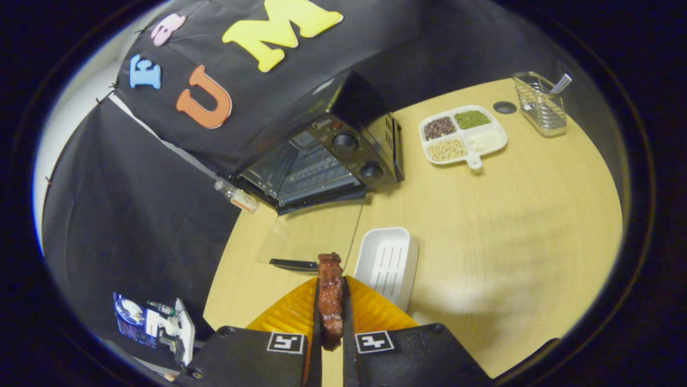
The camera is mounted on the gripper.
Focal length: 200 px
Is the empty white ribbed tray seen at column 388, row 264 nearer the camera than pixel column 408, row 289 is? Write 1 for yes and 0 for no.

0

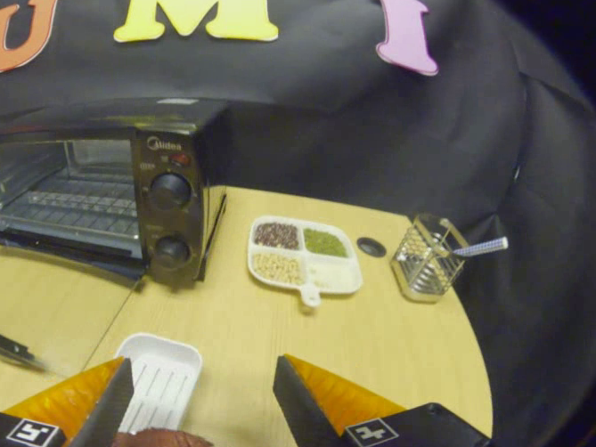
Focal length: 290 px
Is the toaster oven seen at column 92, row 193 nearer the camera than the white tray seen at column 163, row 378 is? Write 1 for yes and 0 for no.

0

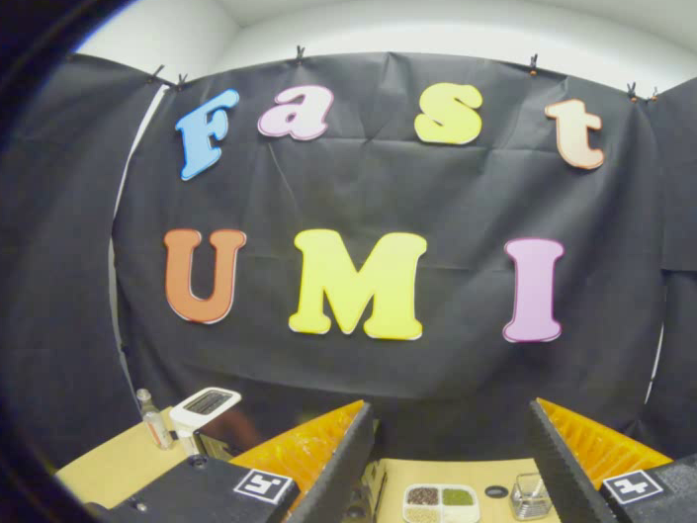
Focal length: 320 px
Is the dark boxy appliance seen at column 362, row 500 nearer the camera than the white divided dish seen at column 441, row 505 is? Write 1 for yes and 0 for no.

1

